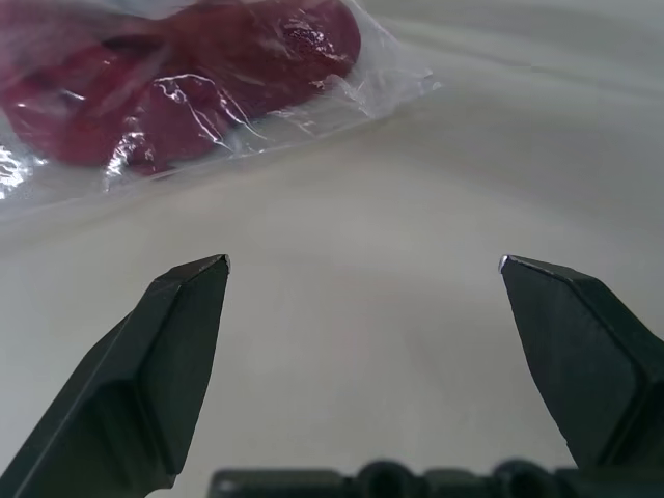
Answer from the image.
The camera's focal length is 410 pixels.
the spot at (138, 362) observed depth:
6.0 cm
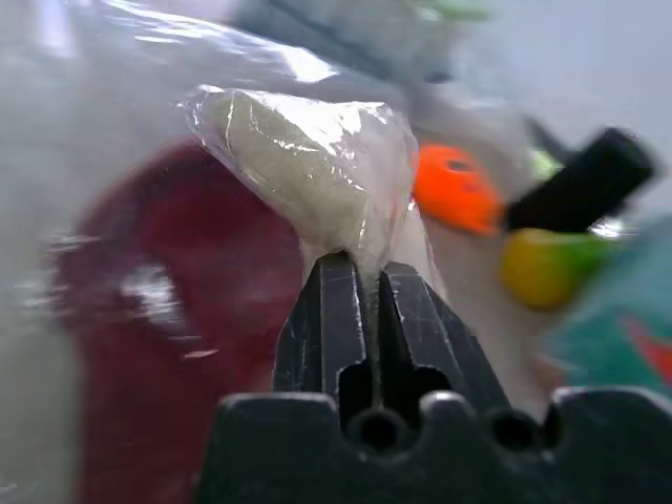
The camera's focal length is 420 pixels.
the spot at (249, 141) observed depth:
10.4 cm
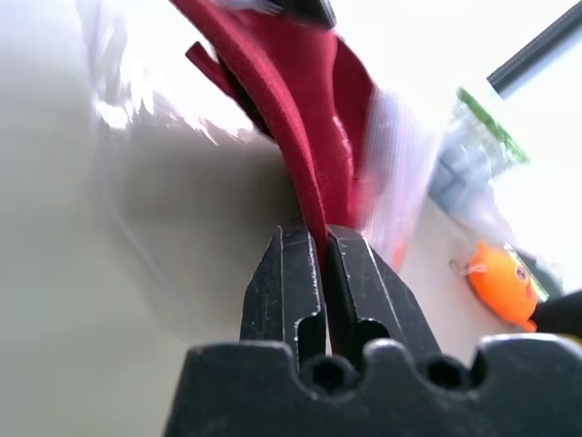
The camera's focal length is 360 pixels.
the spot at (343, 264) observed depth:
7.5 cm
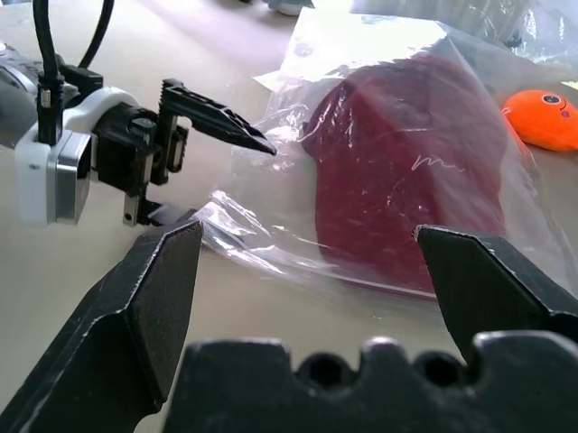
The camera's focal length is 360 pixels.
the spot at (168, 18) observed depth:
58.4 cm
